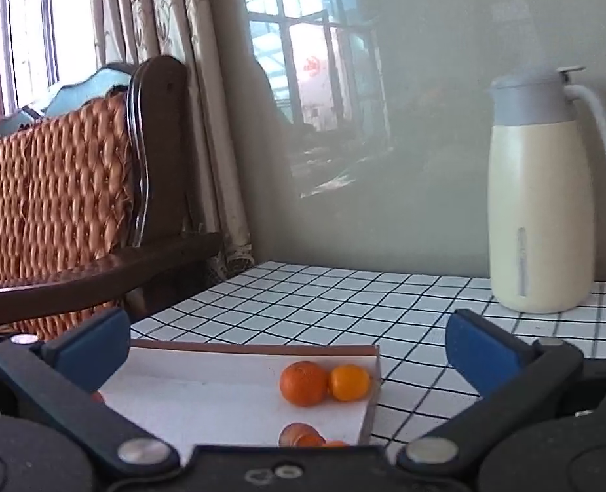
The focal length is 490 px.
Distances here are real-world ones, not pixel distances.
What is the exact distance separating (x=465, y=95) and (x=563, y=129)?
0.649 feet

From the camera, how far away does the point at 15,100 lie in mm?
1759

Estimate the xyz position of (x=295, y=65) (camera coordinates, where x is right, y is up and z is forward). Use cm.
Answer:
(-1.2, 30.3, 78.5)

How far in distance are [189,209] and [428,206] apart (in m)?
0.45

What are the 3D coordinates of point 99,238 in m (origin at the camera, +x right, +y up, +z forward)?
(-0.374, 0.008, 0.847)

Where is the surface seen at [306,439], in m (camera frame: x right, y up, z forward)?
(0.003, -0.142, 0.340)

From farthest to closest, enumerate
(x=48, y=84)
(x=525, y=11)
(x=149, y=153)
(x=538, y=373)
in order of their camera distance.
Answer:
(x=48, y=84) > (x=149, y=153) > (x=525, y=11) > (x=538, y=373)

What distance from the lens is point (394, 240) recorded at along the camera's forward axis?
0.76 meters

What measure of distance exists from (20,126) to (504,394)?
1.46m

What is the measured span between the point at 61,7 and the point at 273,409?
153.8 centimetres

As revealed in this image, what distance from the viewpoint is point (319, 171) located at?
816 millimetres

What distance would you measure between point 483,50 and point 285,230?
1.539ft

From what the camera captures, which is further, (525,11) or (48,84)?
(48,84)

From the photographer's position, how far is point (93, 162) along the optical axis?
87.1 cm

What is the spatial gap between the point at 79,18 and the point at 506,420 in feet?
5.27

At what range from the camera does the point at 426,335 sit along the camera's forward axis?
1.741 feet

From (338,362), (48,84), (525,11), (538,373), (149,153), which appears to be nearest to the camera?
(538,373)

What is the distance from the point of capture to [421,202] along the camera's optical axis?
719mm

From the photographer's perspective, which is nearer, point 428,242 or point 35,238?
point 428,242

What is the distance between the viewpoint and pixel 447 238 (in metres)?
0.71

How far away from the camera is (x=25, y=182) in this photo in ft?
3.62

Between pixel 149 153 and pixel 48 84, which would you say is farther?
pixel 48 84

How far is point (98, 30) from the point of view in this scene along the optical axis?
936 millimetres
